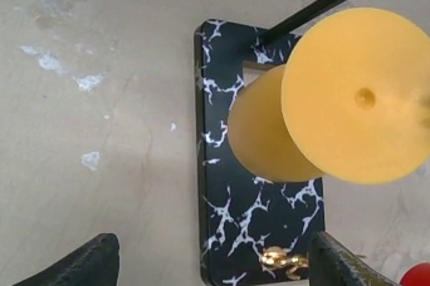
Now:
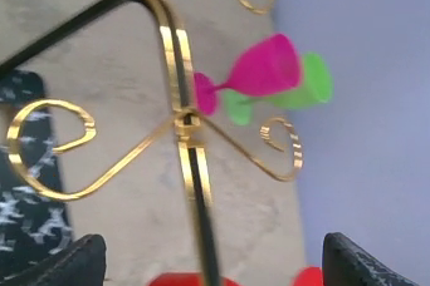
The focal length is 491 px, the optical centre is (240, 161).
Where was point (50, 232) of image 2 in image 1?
[302, 199]
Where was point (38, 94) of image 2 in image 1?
hidden
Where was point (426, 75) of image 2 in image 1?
out of view
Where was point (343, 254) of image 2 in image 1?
on the gripper
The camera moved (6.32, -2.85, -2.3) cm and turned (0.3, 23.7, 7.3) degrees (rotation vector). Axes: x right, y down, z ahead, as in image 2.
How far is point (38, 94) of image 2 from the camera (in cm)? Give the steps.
Same point in image 1: hidden, so can't triangulate
Depth ~ 54.5 cm
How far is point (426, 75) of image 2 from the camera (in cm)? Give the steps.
Same point in image 1: out of view, so can't triangulate
Depth ~ 88.7 cm
